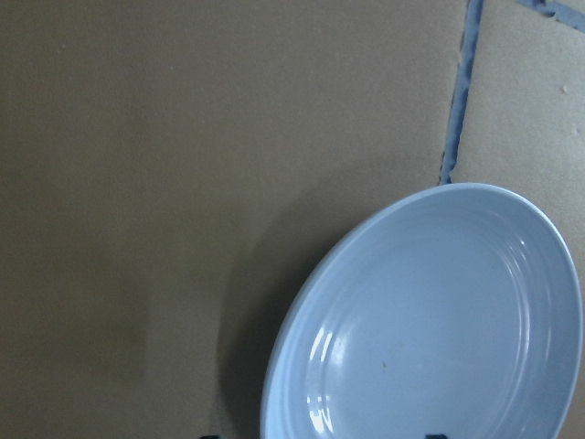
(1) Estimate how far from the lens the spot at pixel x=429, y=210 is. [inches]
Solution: 8.0in
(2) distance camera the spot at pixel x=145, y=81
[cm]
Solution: 16.2cm
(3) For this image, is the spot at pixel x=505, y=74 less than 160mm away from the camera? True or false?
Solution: false
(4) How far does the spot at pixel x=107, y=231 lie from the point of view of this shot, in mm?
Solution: 163mm
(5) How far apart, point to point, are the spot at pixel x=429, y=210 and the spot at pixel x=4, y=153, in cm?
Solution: 17.5cm
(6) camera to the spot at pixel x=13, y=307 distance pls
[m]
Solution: 0.153m
